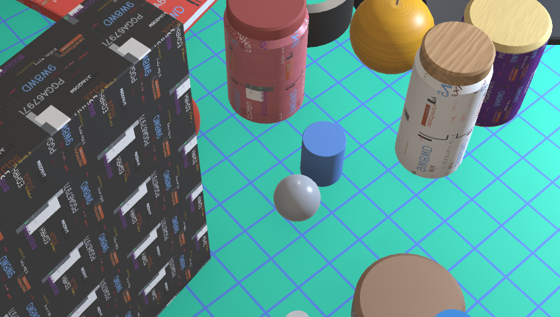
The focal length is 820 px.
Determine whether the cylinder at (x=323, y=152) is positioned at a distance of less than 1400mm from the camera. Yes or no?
Yes.
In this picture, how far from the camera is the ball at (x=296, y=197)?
Approx. 669mm.
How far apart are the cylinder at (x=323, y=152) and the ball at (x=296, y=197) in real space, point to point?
Approx. 45mm.
